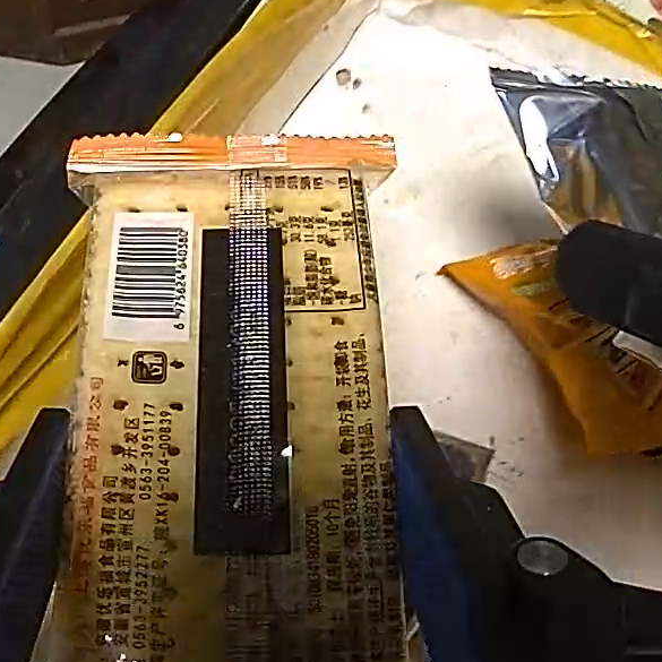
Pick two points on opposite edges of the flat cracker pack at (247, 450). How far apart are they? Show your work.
Physical span: about 4.9 cm
Opposite edges: (71, 450), (387, 450)
Apparent span = 387 - 71 = 316 px
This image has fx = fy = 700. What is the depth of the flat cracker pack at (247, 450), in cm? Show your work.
Distance from the camera = focal length * physical span / apparent span = 700 * 4.9 / 316 = 10.9 cm
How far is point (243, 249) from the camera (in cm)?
12.3
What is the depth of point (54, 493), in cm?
9.3
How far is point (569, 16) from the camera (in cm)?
24.5
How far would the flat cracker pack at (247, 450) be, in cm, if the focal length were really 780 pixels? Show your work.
Distance from the camera = focal length * physical span / apparent span = 780 * 4.9 / 316 = 12.1 cm
